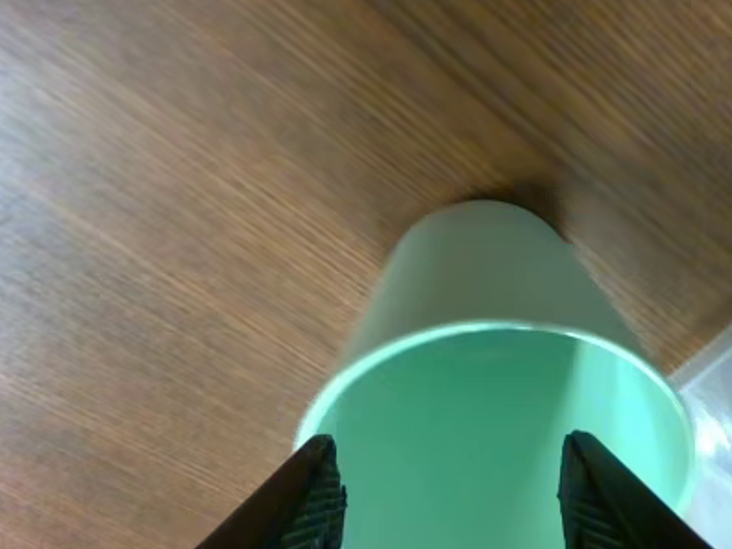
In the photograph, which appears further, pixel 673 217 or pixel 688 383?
pixel 688 383

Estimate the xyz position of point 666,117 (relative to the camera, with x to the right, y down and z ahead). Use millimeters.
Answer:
(85, -45, 158)

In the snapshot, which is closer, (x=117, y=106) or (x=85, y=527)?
(x=117, y=106)

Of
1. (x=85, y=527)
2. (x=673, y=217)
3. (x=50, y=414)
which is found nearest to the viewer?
(x=673, y=217)

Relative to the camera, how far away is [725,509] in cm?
21.5

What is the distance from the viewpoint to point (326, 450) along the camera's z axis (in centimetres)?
8.9

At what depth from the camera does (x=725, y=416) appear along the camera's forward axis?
0.196 metres

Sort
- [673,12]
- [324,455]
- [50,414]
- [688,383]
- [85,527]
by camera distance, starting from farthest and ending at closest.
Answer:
1. [85,527]
2. [50,414]
3. [688,383]
4. [673,12]
5. [324,455]

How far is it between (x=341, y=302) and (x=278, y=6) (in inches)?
3.57

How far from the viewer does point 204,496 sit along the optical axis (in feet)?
0.827

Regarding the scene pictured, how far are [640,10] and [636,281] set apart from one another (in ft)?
0.270

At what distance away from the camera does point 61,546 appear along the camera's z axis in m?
0.276

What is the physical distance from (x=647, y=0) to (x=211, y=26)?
116 mm

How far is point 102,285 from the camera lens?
211 mm

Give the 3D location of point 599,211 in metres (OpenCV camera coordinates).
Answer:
(0.071, -0.019, 0.174)

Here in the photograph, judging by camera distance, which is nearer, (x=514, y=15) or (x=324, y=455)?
(x=324, y=455)

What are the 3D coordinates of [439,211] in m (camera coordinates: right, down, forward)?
(0.022, -0.019, 0.180)

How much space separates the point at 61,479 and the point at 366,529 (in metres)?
0.173

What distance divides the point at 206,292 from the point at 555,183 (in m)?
0.118

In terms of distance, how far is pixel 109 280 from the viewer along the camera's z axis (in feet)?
0.686

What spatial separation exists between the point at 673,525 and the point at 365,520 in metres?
0.084

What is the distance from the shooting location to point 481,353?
0.623ft

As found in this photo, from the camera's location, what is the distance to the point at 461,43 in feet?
0.519
